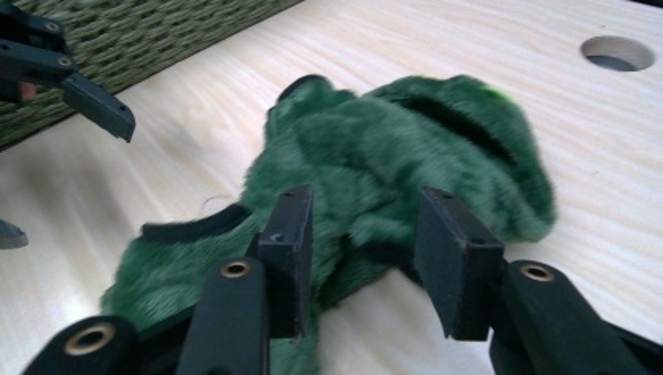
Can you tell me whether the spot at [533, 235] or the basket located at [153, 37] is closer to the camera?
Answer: The spot at [533, 235]
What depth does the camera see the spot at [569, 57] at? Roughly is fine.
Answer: 27 cm
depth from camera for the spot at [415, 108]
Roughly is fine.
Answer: 20 cm
